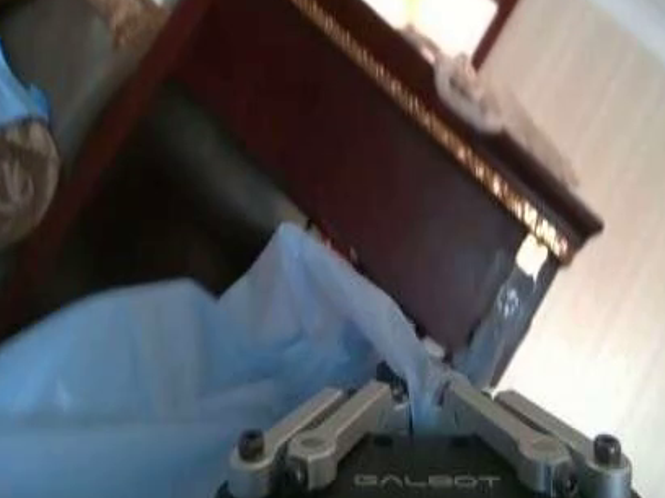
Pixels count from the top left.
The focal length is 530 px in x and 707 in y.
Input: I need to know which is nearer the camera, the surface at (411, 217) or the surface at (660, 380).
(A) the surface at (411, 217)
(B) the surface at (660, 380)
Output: (A)
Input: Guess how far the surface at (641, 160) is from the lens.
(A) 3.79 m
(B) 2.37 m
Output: (B)
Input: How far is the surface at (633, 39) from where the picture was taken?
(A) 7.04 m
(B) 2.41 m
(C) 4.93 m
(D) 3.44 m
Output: (B)
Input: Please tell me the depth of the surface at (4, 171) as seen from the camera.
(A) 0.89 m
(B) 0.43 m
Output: (A)
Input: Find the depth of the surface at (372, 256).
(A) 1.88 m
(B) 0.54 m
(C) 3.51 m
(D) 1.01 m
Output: (B)
